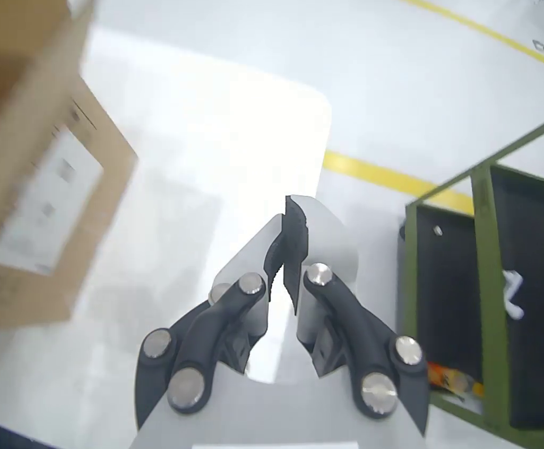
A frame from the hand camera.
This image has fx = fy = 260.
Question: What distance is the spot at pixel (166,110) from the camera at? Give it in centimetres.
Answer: Maybe 41.8 cm.

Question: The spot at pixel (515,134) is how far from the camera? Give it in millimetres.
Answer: Somewhere near 1321 mm.

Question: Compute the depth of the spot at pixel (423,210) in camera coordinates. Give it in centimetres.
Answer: Close to 93.4 cm.

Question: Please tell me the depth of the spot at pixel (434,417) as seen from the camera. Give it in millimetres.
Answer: 856 mm, roughly.

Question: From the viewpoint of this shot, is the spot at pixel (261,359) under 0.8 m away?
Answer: Yes

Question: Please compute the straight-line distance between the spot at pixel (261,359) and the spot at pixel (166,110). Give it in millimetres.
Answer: I'd say 401 mm.

